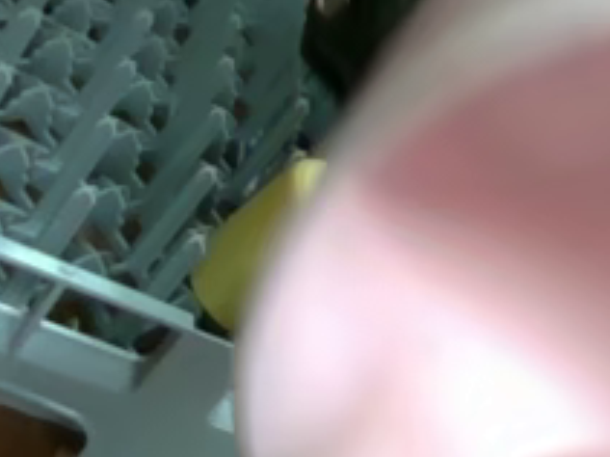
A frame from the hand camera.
How far away from the viewer does the surface at column 50, row 172 sit?
=> I'd say 21.0 inches.
For the surface at column 172, row 180 and the surface at column 255, row 79, which is farther from the camera?
=> The farther one is the surface at column 255, row 79.
How far does the surface at column 44, row 65 lie from the point of view of this shot?
=> 22.8 inches or so.
The surface at column 10, row 435 vs the surface at column 198, row 137, which is nearer the lens?
=> Closer: the surface at column 10, row 435
I'd like the distance from the camera to the surface at column 15, row 302.
=> 16.0 inches, roughly.
Measure the surface at column 15, row 302 to the surface at column 255, row 79, straight line.
=> Straight line: 11.6 inches.
Next, the distance between the surface at column 10, row 435 and the surface at column 198, row 137.
=> My estimate is 7.8 inches.
How far is the surface at column 50, row 172 away from the surface at column 44, row 65?
=> Just about 3.1 inches.
